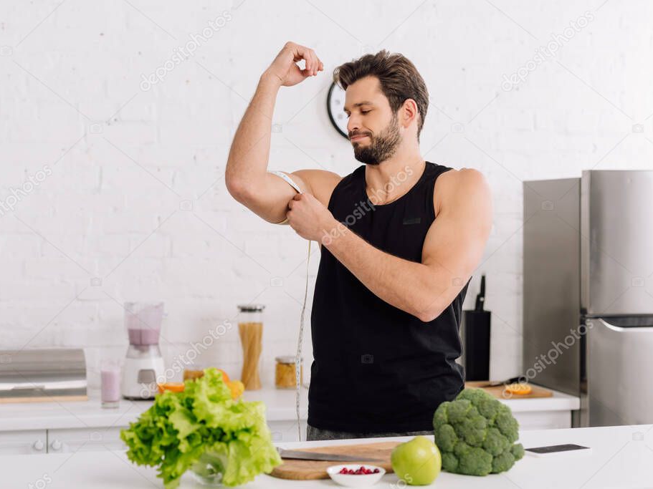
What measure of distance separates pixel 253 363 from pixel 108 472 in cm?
162

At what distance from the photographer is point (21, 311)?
3012 millimetres

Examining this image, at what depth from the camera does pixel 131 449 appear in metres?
1.30

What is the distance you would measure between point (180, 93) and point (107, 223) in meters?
0.57

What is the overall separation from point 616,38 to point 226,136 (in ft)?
5.85

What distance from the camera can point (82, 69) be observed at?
3068 mm

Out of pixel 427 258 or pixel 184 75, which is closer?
pixel 427 258

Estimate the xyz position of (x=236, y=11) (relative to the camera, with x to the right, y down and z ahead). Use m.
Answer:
(-0.35, -0.90, 3.21)

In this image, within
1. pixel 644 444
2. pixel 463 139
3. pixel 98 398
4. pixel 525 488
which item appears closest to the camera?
pixel 525 488

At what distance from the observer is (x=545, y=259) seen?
3363 millimetres

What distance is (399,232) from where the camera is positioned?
2023mm

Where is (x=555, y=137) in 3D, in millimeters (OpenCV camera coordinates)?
(988, -465, 3594)

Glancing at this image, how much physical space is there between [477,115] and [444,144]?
194mm

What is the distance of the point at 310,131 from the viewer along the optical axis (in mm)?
3299

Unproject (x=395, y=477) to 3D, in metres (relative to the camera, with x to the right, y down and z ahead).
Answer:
(0.12, 0.42, 1.48)

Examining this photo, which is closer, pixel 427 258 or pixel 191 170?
pixel 427 258

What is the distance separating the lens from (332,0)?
10.9 ft

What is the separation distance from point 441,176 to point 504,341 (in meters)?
1.62

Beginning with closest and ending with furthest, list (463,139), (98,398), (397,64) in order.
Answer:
(397,64), (98,398), (463,139)

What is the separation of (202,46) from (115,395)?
1.35m

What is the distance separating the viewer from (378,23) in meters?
3.36

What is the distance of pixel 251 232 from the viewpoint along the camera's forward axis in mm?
3231

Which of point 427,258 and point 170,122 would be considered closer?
point 427,258
